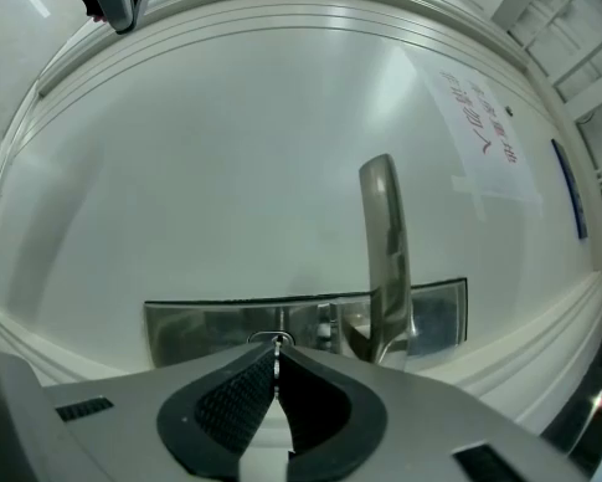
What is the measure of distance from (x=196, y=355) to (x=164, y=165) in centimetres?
20.0

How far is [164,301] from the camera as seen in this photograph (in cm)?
14.7

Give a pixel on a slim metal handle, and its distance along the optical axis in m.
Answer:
[385, 247], 0.101 m

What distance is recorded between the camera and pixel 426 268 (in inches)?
6.70

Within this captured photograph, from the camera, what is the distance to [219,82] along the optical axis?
195mm

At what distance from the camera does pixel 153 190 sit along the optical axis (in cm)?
16.5

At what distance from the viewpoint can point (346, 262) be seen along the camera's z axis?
166 mm

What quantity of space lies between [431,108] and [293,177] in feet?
0.763

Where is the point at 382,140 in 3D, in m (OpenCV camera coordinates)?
(0.093, -0.112, 0.192)

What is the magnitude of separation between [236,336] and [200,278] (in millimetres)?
61

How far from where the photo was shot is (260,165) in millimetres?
177

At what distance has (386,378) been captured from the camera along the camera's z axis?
0.206 feet

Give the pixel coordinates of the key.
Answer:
(271,338)

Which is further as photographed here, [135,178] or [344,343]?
[135,178]

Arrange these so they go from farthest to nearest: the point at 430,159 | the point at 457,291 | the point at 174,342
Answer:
1. the point at 430,159
2. the point at 457,291
3. the point at 174,342

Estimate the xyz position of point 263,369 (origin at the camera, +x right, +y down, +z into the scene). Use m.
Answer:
(-0.019, 0.068, 0.085)

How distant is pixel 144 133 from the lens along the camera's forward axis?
0.580ft

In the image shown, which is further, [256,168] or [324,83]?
[324,83]

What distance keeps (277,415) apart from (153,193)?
0.246 metres
